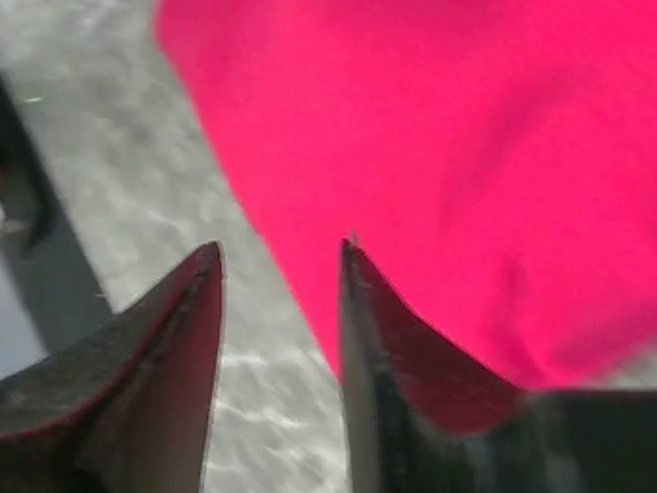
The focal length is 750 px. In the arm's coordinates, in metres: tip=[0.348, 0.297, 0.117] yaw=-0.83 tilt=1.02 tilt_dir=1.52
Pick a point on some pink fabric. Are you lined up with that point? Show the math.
Pink fabric: pixel (529, 8)
Spot straight below the gripper: (527, 190)
Gap right in the picture ≈ -0.001 m
Gap up in the picture ≈ 0.049 m
Picture right, in the arm's axes = (cos(yaw), sin(yaw)) = (cos(-0.83), sin(-0.83)) = (0.675, -0.738)
Picture up, in the arm's axes = (-sin(yaw), cos(yaw)) = (0.738, 0.675)
Move = gap right × picture right + gap up × picture up = -0.001 × (0.675, -0.738) + 0.049 × (0.738, 0.675) = (0.035, 0.034) m
New position = tip + move = (0.348, 0.297) + (0.035, 0.034) = (0.383, 0.331) m
Length of the move = √(0.035² + 0.034²) = 0.049 m
Lined up (within 0.02 m)? 0.049 ≥ 0.02, so no
